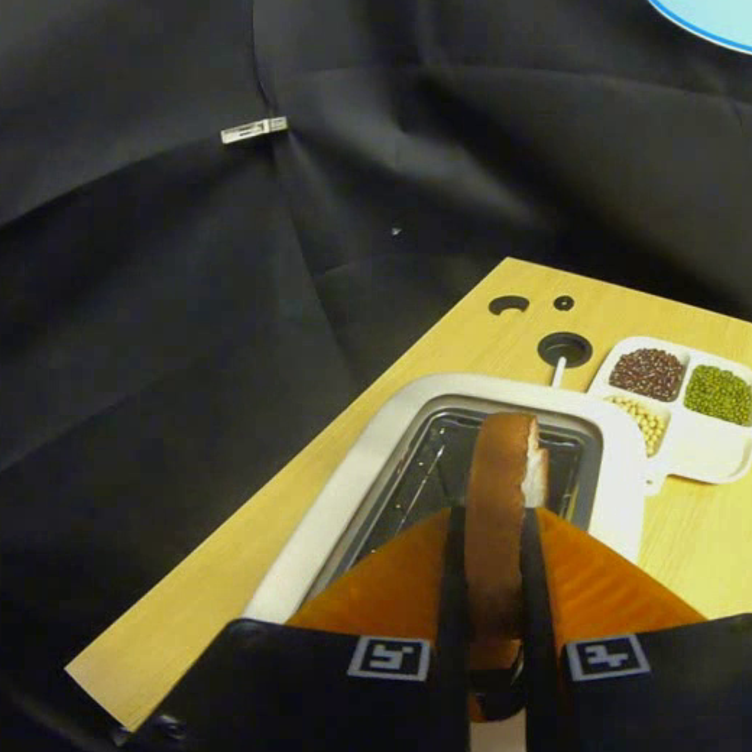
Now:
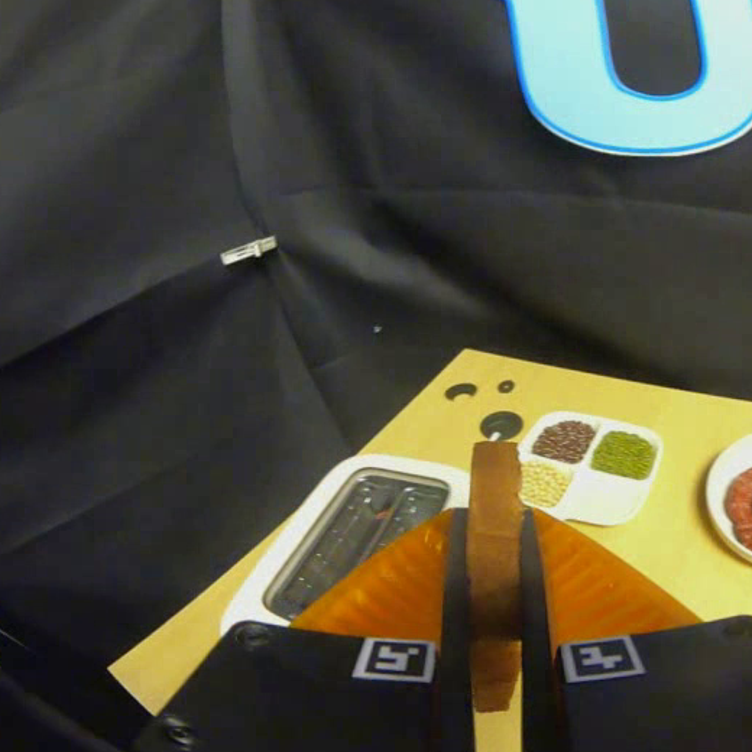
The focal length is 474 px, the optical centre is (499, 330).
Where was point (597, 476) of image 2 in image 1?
[697, 418]
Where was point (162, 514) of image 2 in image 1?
[126, 452]
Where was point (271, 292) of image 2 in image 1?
[274, 181]
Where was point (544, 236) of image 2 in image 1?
[631, 132]
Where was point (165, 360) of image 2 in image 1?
[139, 259]
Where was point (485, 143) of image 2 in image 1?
[574, 19]
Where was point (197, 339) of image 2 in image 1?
[181, 234]
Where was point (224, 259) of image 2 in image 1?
[224, 138]
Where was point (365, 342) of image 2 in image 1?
[381, 244]
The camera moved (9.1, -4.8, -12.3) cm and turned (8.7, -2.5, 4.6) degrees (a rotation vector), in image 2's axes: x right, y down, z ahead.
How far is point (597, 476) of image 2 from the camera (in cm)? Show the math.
In image 1: (697, 418)
Lens distortion: too large to triangulate
Depth ≈ 47.4 cm
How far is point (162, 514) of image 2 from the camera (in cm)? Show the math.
In image 1: (126, 452)
Lens distortion: too large to triangulate
Depth ≈ 60.0 cm
